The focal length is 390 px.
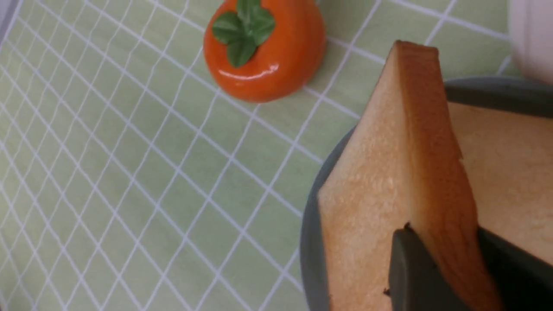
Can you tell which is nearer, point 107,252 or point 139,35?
point 107,252

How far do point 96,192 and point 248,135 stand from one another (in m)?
0.213

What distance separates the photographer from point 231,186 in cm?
32.9

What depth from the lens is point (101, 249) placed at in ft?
1.350

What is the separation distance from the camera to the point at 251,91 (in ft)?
0.916

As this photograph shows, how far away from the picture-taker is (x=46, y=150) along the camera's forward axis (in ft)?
1.675

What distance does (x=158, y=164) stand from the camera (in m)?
0.384

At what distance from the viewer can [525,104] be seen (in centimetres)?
20.8

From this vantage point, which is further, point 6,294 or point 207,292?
point 6,294

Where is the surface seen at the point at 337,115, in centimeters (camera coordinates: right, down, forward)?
(3.8, -3.4, 28.5)

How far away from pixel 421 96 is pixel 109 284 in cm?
36.3

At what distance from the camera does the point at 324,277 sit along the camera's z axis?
26.3 cm

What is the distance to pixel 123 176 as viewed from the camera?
41.2 cm

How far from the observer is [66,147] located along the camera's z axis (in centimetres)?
48.5

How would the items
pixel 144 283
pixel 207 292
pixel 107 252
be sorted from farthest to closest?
1. pixel 107 252
2. pixel 144 283
3. pixel 207 292

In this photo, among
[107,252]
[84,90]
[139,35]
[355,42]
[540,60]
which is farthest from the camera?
[84,90]

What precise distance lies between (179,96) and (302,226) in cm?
19.5

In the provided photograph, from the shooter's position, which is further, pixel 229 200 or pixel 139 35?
pixel 139 35

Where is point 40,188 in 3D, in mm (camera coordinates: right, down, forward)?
(-311, 33, 502)

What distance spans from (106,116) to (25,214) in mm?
192

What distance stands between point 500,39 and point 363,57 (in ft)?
0.281

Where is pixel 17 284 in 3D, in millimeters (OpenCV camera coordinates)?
(-337, 153, 494)
